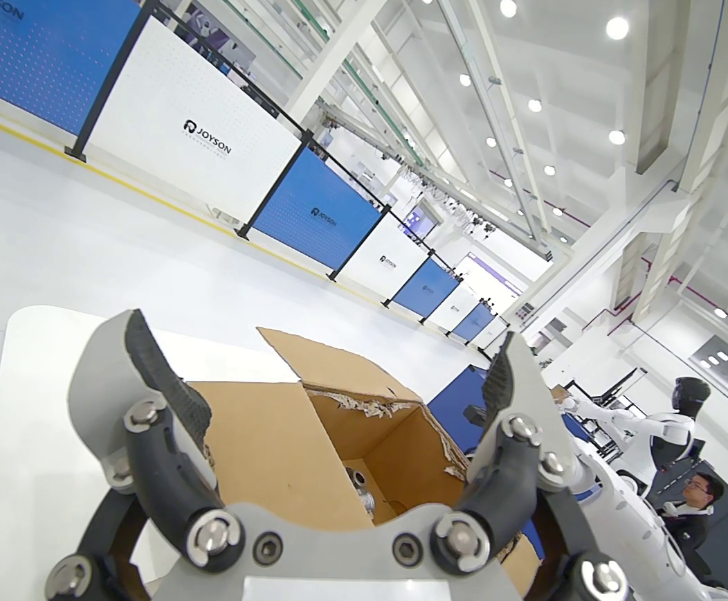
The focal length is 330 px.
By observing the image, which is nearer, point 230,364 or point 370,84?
point 230,364

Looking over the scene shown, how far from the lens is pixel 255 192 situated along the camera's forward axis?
3.009m

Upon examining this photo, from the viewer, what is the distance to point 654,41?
14.529ft

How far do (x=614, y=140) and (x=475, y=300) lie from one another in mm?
3990

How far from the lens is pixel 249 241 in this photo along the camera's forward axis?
126.68 inches

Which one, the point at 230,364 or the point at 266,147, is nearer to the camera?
the point at 230,364

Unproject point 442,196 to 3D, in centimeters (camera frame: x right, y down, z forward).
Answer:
(205.8, -273.0, 902.6)

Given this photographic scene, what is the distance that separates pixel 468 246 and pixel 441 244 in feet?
2.255

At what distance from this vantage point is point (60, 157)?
192.7cm

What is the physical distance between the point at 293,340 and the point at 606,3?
652.3cm

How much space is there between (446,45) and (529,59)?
1.659m

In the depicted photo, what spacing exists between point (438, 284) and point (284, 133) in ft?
12.469

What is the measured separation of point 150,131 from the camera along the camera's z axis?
2.271m

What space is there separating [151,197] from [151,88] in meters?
0.738

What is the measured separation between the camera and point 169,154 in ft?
7.978

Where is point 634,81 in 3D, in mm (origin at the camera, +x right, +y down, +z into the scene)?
(4013, -3246, 5003)

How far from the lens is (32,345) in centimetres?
31.8

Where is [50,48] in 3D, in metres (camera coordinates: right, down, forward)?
(-1.821, -1.485, 1.702)

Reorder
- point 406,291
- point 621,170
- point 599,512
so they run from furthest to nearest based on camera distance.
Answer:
point 621,170, point 406,291, point 599,512

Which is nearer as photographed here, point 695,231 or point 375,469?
point 375,469

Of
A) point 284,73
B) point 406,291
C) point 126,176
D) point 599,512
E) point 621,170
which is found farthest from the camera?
point 284,73

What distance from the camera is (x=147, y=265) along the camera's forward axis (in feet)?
5.614

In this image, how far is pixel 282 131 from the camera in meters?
2.791
